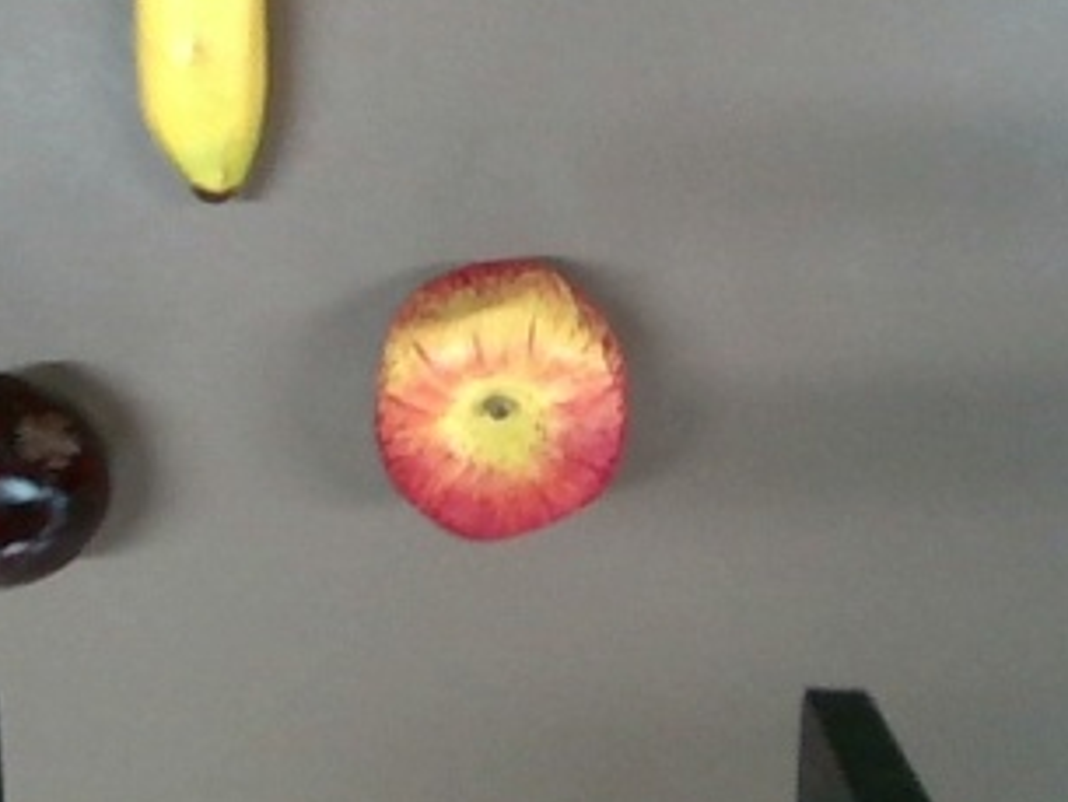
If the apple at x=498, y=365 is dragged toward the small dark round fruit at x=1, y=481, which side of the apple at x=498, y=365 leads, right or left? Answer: Left.
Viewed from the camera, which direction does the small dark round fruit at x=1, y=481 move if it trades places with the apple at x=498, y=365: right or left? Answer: Right.
